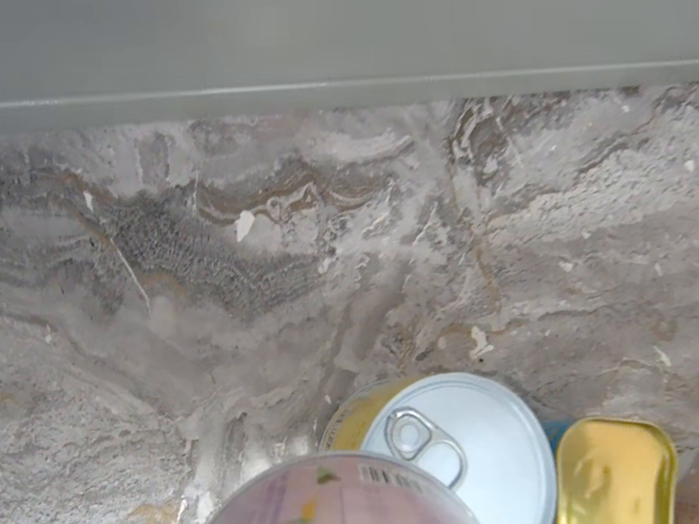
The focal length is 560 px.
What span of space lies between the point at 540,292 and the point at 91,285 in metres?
0.202

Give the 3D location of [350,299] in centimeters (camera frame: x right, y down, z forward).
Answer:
(0.1, 1.7, 25.2)

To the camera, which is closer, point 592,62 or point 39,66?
point 39,66

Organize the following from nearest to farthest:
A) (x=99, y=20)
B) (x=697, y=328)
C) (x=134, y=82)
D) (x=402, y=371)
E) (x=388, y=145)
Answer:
(x=99, y=20) < (x=134, y=82) < (x=402, y=371) < (x=388, y=145) < (x=697, y=328)

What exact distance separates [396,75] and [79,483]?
0.663 feet

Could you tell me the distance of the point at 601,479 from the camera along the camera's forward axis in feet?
0.689

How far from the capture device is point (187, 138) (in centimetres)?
25.0

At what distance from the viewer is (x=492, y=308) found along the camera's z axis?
267mm

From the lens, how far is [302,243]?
25.2cm

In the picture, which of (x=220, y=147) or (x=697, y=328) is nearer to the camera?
(x=220, y=147)

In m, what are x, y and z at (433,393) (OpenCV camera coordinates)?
(0.029, 0.043, 0.190)

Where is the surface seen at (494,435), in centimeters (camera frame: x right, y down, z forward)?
(5.1, 5.7, 19.1)

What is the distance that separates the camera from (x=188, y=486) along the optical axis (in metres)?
0.220

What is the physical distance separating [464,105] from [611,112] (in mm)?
83

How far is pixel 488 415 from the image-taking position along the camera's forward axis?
19.2 cm

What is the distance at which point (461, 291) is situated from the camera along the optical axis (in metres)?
0.265

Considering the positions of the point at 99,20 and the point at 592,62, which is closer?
the point at 99,20

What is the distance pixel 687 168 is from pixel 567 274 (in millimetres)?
95

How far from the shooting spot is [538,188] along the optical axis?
286 mm

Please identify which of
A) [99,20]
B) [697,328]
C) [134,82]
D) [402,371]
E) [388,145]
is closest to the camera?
[99,20]

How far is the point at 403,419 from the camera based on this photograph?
0.611ft

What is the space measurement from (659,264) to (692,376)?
57 mm

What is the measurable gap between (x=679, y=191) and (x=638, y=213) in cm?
3.0
